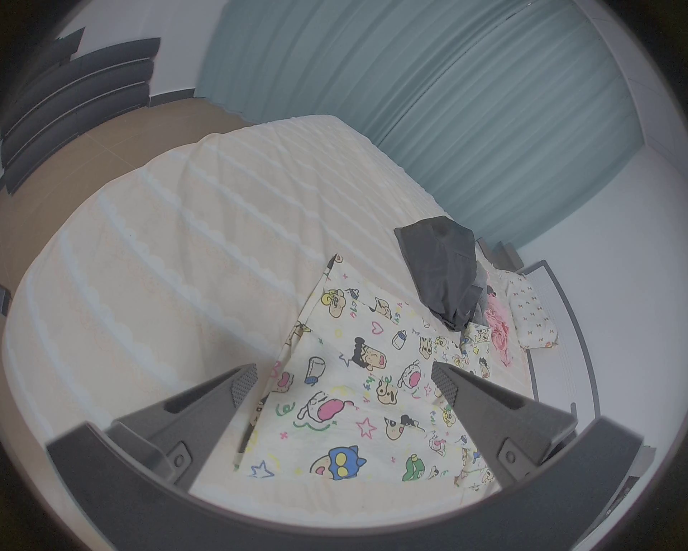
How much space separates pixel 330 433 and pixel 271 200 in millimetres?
341

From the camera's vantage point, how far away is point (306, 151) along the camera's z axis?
0.452 meters

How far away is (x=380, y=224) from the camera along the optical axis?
461mm

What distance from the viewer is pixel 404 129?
104.6 cm

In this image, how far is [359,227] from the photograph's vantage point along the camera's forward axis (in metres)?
0.399

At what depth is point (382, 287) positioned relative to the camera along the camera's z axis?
344 mm

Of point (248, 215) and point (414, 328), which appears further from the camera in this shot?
point (414, 328)

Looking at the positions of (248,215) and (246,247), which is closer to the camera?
(246,247)

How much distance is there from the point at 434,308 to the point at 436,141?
4.231 feet

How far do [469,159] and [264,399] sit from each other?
1671 mm

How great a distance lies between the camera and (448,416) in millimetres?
247

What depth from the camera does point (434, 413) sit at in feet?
0.795

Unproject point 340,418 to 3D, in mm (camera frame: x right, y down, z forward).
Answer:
(-3, 156, 173)

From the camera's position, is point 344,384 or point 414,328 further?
point 414,328

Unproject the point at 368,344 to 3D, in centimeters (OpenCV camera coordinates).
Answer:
(3.8, 10.1, 26.2)

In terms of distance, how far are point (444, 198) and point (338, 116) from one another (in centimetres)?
103.1

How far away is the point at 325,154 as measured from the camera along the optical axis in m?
0.508

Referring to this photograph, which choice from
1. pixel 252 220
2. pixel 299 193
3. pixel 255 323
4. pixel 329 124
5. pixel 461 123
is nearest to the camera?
pixel 255 323

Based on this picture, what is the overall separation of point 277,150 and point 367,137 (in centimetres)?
107.6

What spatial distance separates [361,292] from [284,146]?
416 mm

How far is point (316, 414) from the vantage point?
0.165 m

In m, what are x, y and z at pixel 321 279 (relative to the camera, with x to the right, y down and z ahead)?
(-0.031, 0.007, 0.266)

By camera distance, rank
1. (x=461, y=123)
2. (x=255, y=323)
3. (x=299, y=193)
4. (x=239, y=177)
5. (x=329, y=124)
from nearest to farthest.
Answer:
(x=255, y=323), (x=239, y=177), (x=299, y=193), (x=329, y=124), (x=461, y=123)
